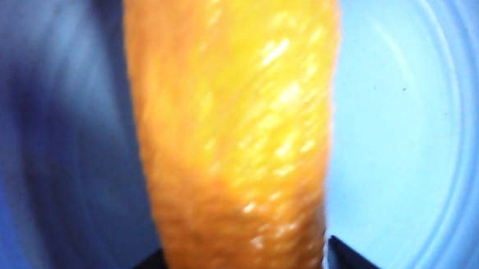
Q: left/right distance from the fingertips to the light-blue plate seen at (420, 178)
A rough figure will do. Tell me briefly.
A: About 3 inches right.
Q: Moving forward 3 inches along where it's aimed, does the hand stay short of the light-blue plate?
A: no
